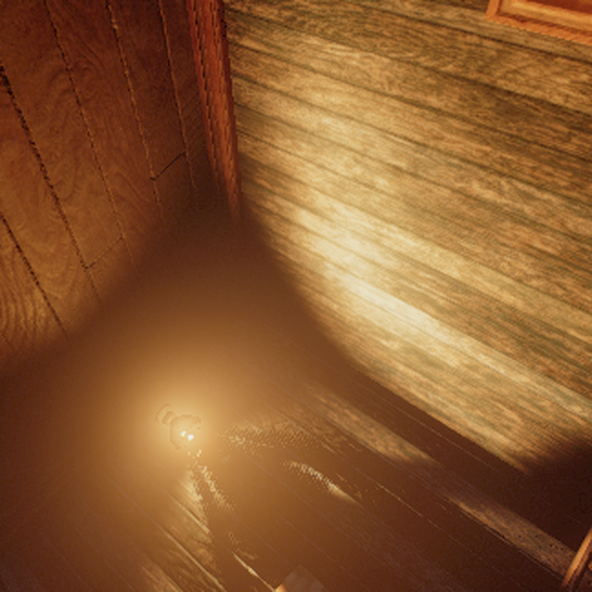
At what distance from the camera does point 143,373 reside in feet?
15.3

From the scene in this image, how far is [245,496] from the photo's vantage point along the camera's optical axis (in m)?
4.24

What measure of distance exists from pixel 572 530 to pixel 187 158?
3.50 m

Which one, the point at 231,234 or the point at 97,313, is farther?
the point at 231,234

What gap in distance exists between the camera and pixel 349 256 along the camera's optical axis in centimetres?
396

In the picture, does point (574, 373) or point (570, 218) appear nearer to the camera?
point (570, 218)

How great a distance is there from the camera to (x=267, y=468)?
4.37 m

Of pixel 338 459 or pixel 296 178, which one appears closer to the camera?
pixel 296 178

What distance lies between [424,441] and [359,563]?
1019 millimetres

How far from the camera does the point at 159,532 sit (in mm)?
4053

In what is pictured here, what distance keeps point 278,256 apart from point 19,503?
105 inches

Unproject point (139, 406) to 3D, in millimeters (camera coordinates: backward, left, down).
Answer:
(-4547, 1267, 883)

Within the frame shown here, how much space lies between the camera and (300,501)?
4229 mm

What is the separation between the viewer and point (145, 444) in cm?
445

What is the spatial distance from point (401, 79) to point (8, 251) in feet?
7.08

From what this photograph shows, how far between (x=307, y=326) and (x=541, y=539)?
6.99 ft

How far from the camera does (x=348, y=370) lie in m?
4.89

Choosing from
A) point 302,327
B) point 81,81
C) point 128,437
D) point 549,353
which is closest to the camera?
point 81,81

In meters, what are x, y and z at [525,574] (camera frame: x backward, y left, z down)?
(-4.01, -1.39, 1.75)

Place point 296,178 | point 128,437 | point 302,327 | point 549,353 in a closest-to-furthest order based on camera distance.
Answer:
1. point 549,353
2. point 296,178
3. point 128,437
4. point 302,327

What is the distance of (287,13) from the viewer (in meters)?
2.94

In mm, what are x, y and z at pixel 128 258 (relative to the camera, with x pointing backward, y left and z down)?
(-3805, 1141, -254)

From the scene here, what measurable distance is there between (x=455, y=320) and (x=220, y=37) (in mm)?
2169
